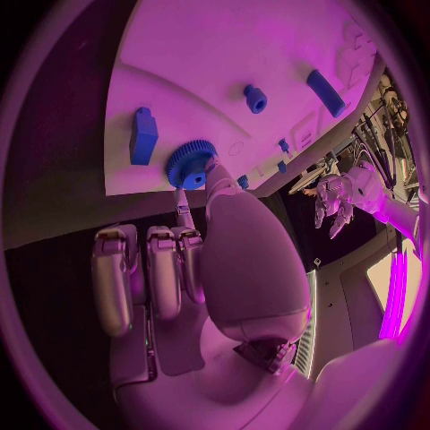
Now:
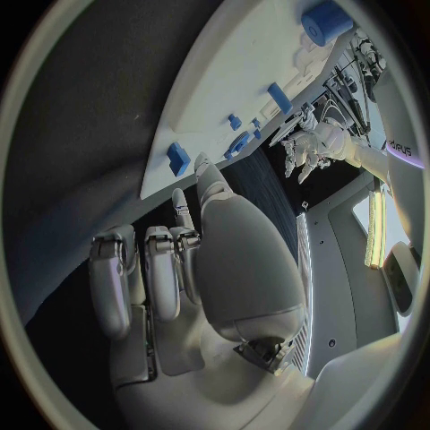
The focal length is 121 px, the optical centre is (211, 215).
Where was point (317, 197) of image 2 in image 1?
[330, 256]
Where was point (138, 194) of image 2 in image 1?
[102, 187]
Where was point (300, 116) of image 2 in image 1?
[323, 167]
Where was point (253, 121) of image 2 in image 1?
[281, 143]
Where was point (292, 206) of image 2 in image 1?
[303, 261]
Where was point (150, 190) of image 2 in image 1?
[117, 186]
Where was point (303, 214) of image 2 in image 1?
[314, 271]
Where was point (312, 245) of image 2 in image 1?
[319, 306]
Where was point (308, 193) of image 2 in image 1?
[322, 251]
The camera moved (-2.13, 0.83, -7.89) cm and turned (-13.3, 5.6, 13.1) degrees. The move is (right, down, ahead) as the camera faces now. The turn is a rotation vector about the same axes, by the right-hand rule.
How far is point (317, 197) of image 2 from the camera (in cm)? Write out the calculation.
Same point in image 1: (330, 256)
Lens distortion: too large to triangulate
Depth by eye ≈ 234.9 cm
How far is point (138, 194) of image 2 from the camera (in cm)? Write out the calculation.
Same point in image 1: (102, 187)
Lens distortion: too large to triangulate
Depth by eye ≈ 16.4 cm
